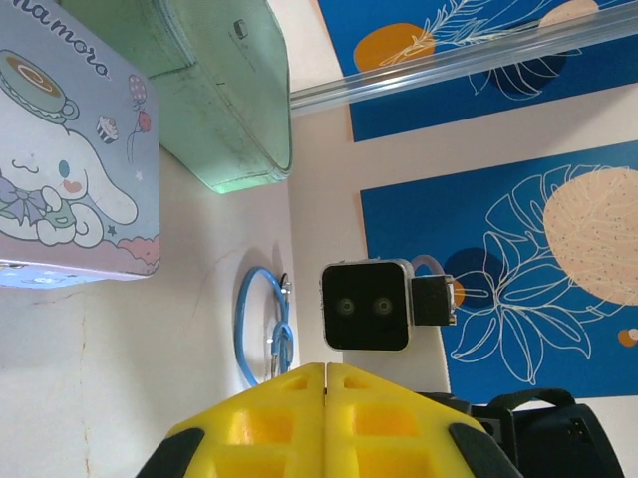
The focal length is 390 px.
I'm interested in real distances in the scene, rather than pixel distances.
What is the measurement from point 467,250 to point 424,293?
1.921ft

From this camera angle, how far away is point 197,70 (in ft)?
0.968

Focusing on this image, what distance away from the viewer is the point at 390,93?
845mm

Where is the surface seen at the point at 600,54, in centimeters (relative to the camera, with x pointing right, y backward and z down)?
(54.4, -75.1, -35.7)

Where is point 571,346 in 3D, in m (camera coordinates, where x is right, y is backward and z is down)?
(0.418, -0.643, 0.178)

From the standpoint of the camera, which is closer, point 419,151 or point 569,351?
point 569,351

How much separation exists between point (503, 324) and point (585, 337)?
4.99 inches

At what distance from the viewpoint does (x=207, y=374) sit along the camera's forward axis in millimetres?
391

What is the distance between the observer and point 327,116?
0.870 metres

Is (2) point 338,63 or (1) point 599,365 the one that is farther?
(2) point 338,63

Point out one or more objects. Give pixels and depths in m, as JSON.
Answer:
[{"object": "cartoon tin", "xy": [71, 179], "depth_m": 0.180}]

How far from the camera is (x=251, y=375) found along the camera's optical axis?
45.8 centimetres

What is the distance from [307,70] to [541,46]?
467 mm

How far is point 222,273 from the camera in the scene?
0.457 meters

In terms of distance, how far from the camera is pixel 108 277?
0.210m

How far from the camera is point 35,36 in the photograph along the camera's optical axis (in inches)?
6.78

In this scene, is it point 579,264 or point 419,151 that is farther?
point 419,151

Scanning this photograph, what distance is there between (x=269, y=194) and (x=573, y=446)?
1.742 ft
